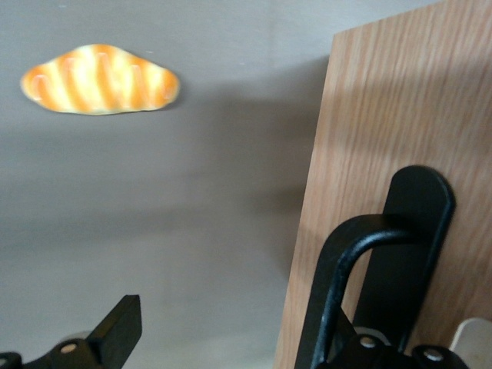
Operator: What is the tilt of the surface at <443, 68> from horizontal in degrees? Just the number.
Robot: 88
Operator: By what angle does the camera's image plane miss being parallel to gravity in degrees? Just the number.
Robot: 67
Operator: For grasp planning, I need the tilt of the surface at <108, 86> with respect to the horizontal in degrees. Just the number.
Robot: 9
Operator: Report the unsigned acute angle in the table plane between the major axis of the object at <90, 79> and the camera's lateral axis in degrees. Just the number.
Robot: 2
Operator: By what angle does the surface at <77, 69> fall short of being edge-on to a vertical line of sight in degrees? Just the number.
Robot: 77
